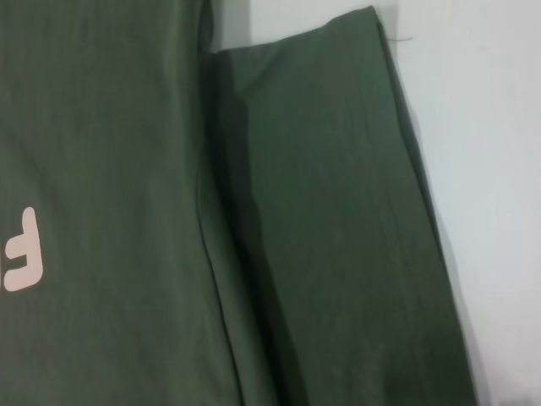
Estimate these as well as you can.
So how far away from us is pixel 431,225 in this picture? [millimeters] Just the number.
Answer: 200
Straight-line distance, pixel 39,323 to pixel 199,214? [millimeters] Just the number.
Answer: 130
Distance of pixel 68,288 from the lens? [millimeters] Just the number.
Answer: 287
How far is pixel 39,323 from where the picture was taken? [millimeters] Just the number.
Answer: 294
